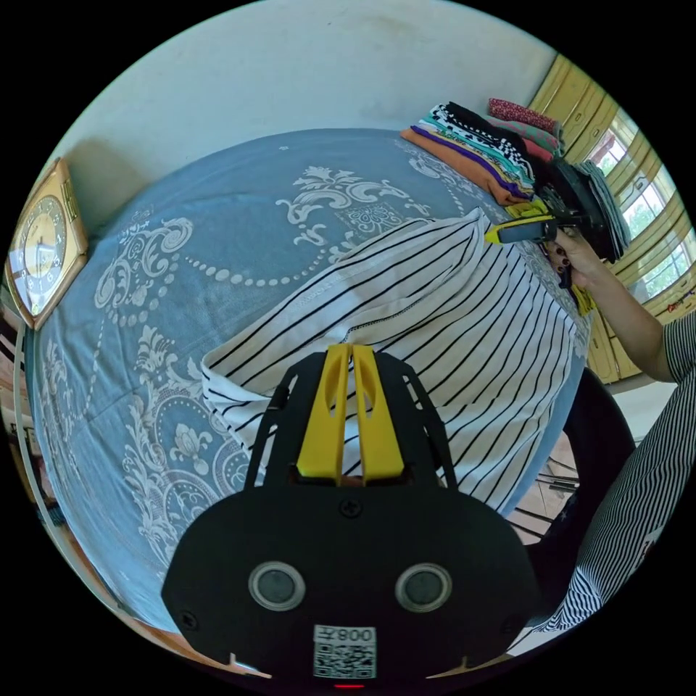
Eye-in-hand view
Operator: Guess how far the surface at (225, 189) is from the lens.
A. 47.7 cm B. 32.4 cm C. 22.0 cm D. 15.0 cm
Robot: B
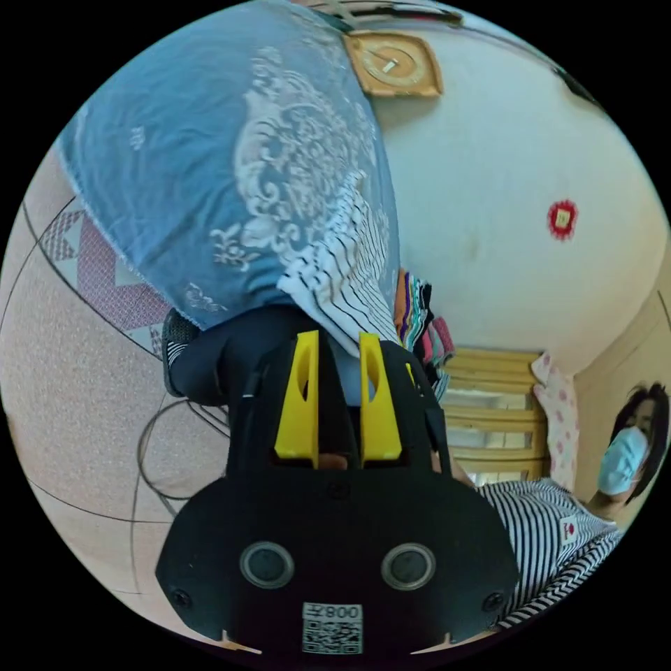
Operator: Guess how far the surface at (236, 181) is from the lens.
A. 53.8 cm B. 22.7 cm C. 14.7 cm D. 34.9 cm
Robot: C
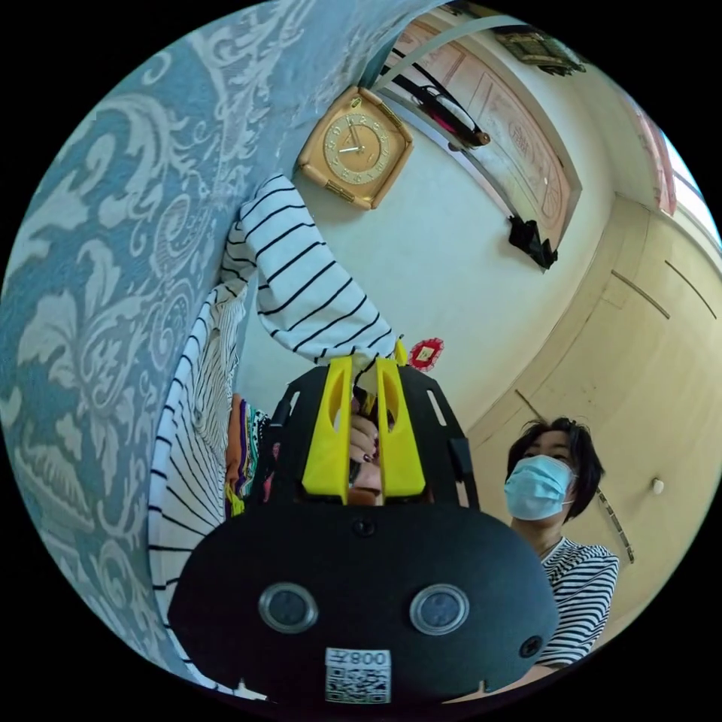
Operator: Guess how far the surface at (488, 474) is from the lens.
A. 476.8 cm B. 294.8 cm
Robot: B
